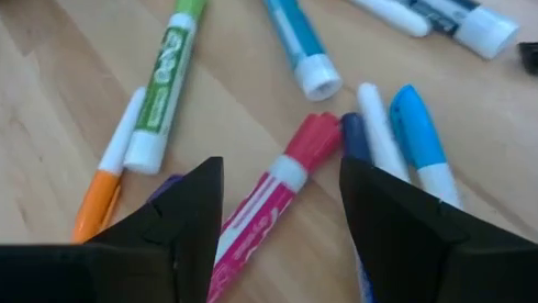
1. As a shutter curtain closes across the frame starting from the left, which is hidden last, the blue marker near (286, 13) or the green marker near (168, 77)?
The blue marker
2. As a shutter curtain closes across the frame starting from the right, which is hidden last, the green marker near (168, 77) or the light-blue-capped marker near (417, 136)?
The green marker
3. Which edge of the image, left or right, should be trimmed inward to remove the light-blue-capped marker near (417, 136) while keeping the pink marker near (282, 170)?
Right
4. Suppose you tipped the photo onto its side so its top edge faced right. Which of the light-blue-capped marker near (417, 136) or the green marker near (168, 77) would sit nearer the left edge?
The light-blue-capped marker
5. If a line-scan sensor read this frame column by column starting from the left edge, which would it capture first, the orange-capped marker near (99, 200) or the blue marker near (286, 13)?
The orange-capped marker
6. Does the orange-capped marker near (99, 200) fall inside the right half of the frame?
No
